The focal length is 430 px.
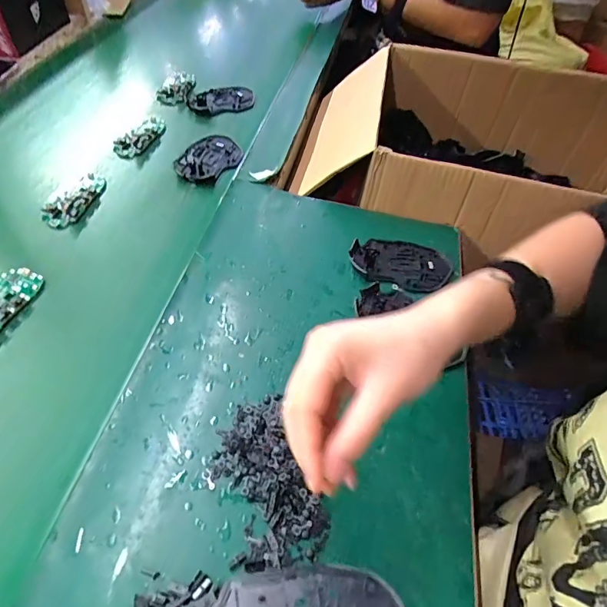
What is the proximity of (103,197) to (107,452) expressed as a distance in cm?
33.4

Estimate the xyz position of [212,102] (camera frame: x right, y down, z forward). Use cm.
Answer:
(-14.5, -31.9, 68.7)

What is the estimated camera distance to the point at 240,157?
60.5 cm

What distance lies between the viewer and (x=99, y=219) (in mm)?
532

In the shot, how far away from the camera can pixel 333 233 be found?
0.52m

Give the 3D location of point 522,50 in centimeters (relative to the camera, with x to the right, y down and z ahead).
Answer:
(108.1, -125.1, 213.9)

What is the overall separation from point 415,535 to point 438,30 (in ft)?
3.19

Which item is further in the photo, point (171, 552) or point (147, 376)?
point (147, 376)

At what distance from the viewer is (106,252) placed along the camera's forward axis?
20.45 inches

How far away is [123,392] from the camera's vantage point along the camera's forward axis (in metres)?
0.37

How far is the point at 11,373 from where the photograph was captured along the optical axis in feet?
1.27

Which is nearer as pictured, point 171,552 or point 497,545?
point 171,552

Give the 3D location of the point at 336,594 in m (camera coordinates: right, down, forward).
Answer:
(0.018, 0.160, 0.239)

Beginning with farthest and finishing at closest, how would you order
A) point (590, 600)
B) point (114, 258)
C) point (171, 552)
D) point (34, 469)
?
point (114, 258), point (34, 469), point (171, 552), point (590, 600)

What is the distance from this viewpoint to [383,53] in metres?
0.72

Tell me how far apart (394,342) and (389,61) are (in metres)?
0.62

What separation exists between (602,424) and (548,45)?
2.38m

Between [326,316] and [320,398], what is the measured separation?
0.21 m

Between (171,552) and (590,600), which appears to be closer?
(590,600)

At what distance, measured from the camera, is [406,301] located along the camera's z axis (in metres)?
0.47

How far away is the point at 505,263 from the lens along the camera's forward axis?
1.076ft

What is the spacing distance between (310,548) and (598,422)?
207 millimetres

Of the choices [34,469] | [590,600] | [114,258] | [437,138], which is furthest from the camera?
[437,138]
